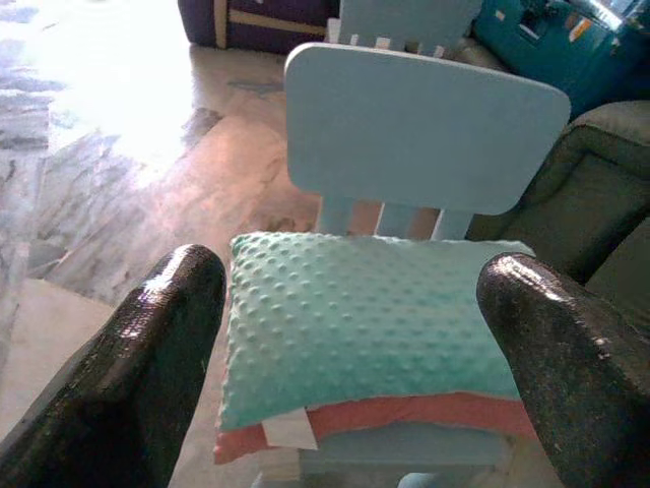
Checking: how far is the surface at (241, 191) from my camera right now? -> 1.251 m
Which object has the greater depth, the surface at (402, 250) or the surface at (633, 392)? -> the surface at (402, 250)
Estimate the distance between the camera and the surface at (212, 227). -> 1.128 m
